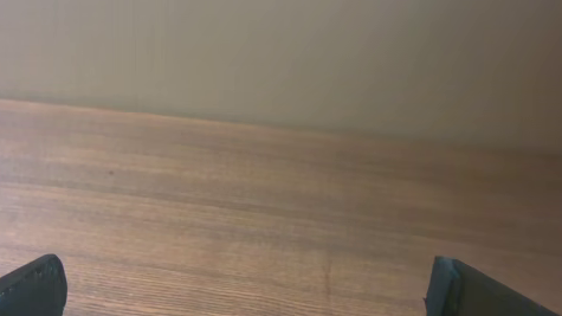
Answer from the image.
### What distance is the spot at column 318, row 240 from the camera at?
395 millimeters

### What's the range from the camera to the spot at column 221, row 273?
341 millimeters

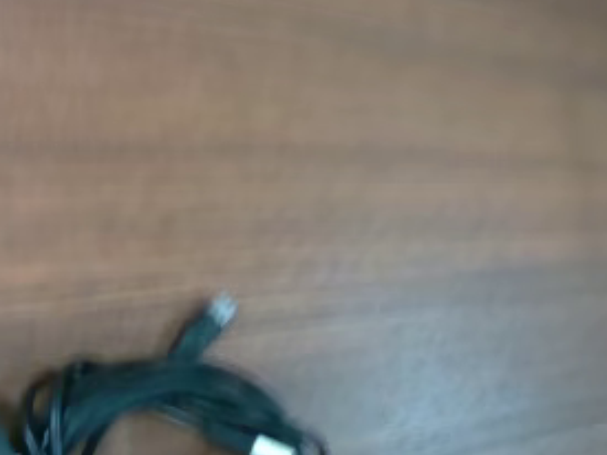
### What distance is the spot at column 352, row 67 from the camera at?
324 millimeters

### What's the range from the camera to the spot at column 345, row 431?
269 millimeters

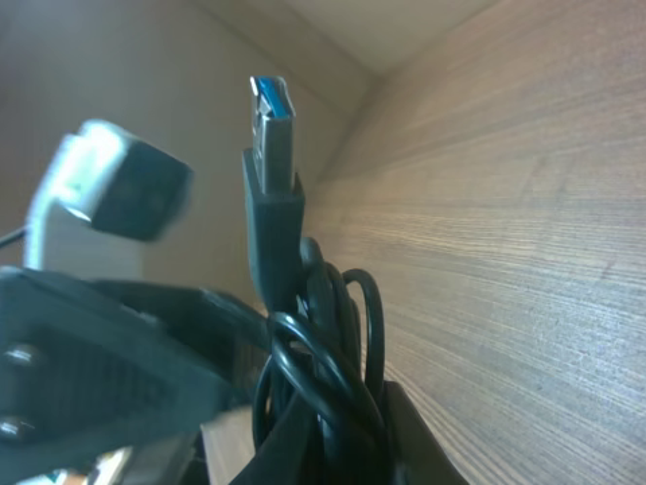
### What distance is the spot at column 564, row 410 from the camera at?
238 millimeters

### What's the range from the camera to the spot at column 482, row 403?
291 millimeters

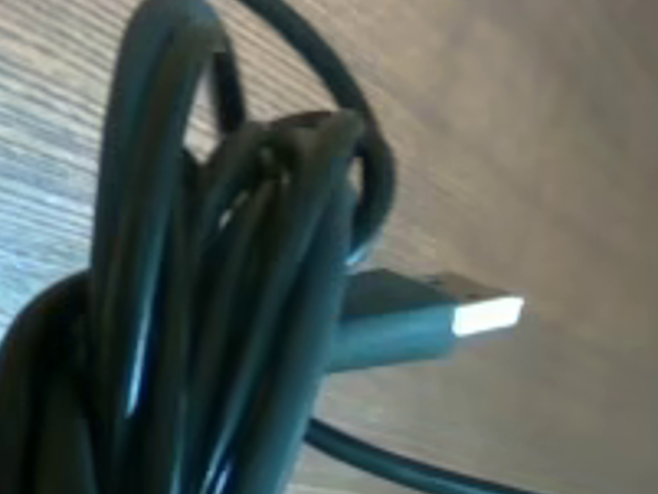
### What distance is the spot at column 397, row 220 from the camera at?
394 millimeters

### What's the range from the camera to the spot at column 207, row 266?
86 millimeters

